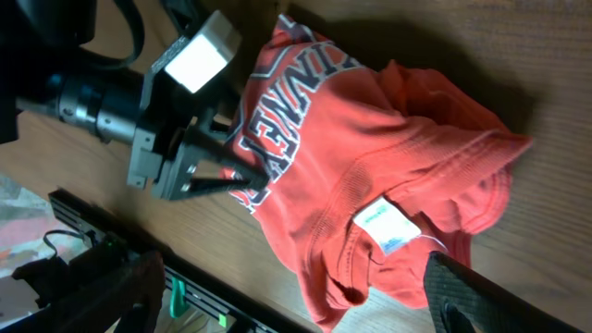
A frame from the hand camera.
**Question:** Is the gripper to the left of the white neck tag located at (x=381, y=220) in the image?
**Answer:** yes

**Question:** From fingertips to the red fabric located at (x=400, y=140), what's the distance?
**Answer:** 11.4 centimeters

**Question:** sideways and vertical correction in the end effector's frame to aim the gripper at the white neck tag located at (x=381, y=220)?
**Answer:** right: 5.8 centimeters, then down: 4.4 centimeters

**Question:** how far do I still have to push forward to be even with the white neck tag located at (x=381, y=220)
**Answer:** 9.3 centimeters

